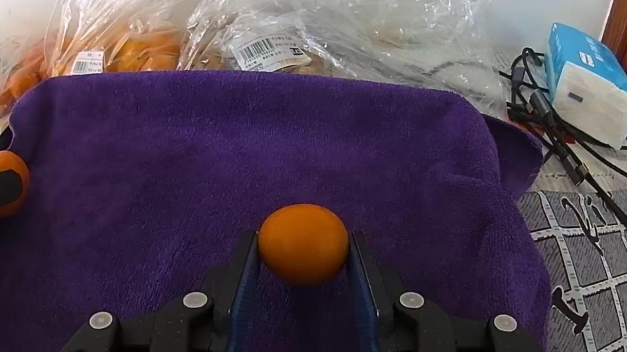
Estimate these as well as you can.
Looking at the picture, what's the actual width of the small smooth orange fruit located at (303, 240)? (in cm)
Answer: In reality, the small smooth orange fruit located at (303, 240) is 3.1 cm wide.
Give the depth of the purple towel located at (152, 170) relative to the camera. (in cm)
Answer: The purple towel located at (152, 170) sits 17.6 cm from the camera.
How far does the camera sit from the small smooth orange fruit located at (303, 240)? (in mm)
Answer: Looking through the camera, the small smooth orange fruit located at (303, 240) is about 103 mm away.
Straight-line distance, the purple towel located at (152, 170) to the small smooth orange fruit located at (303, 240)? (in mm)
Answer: As the crow flies, the purple towel located at (152, 170) to the small smooth orange fruit located at (303, 240) is 119 mm.
